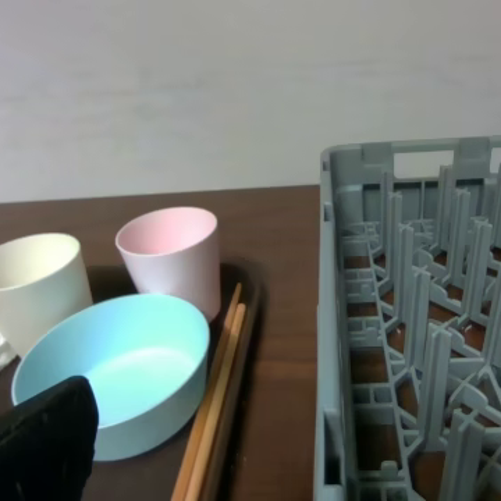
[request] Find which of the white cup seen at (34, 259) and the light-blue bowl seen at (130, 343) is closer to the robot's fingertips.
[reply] The light-blue bowl
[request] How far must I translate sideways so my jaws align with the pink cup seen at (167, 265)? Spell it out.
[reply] Left four inches
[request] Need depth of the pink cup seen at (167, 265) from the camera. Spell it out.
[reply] Thirteen inches
